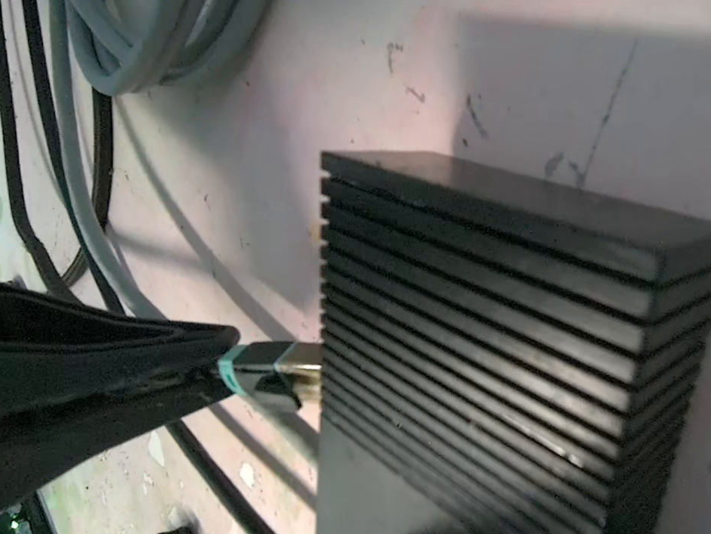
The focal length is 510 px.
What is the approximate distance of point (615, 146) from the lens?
0.268ft

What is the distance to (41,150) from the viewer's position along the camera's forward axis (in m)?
0.402

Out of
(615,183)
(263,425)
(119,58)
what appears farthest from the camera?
(119,58)

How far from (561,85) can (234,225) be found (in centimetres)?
13.7

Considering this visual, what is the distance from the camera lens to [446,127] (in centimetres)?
11.4

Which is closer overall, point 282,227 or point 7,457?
point 7,457

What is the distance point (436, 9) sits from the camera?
4.46 inches

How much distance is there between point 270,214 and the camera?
18.0 cm

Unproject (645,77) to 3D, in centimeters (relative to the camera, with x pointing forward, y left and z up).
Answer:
(7.6, -4.8, 3.0)

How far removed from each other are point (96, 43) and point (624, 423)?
0.275m

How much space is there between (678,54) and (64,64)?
327 millimetres

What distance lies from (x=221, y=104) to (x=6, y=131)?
1.047 feet

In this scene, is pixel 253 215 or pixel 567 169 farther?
pixel 253 215

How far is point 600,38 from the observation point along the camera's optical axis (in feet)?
0.270

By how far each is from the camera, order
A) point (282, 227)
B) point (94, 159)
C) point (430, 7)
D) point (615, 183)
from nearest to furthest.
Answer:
point (615, 183), point (430, 7), point (282, 227), point (94, 159)

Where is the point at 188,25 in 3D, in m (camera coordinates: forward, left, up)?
(0.180, 0.046, 0.068)

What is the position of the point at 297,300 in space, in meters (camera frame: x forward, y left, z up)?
(0.172, 0.016, -0.010)

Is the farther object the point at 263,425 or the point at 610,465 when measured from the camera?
the point at 263,425

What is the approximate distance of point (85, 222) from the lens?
0.996 feet

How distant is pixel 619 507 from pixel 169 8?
0.174 metres

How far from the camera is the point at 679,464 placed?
7.6cm

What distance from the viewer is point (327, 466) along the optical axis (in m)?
0.108
